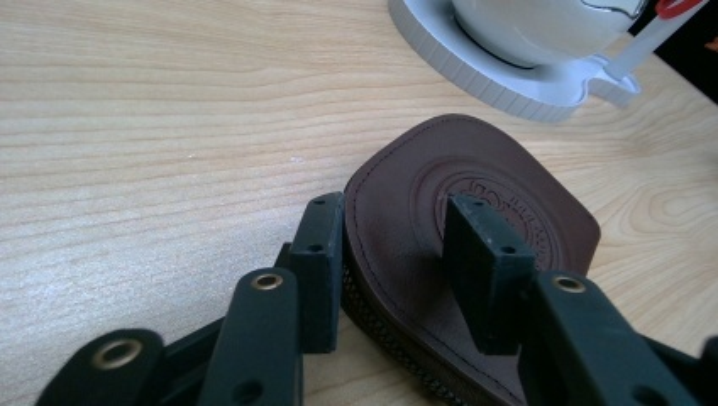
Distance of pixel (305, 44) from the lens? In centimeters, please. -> Around 19.7 centimeters
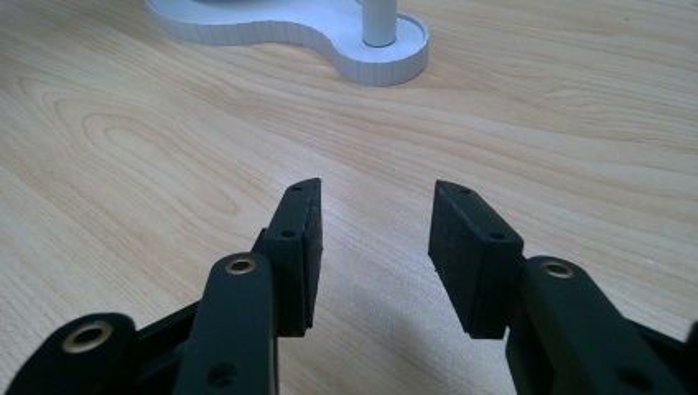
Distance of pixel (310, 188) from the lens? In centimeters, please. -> Around 9.7 centimeters
